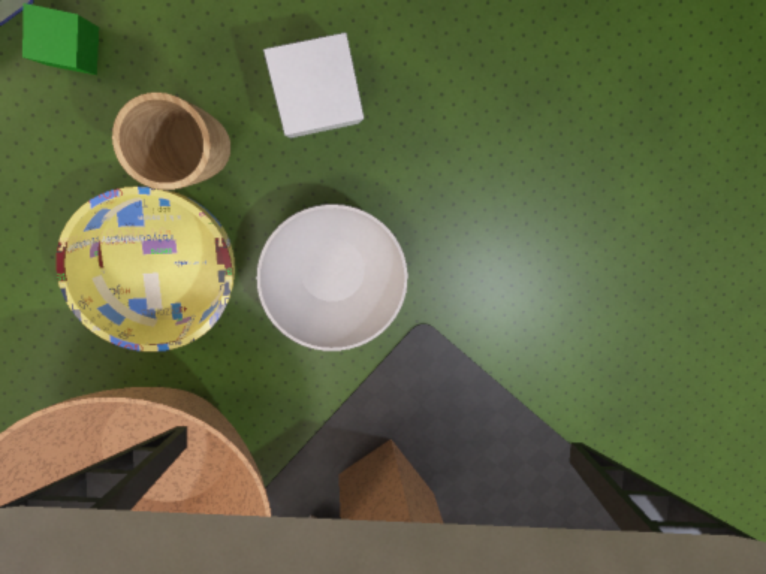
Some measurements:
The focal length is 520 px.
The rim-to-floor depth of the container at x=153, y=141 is 81 millimetres.
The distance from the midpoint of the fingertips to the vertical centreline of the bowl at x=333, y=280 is 10 millimetres.
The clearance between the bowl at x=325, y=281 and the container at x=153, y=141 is 51 millimetres.
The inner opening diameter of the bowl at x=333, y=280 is 97 millimetres.
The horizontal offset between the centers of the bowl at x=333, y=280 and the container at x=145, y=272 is 119 millimetres.
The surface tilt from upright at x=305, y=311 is 47°.
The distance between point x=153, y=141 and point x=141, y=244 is 77 millimetres.
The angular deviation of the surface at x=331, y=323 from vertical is 44°.
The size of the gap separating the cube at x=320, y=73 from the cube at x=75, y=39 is 110 millimetres.
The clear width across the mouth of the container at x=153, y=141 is 43 millimetres.
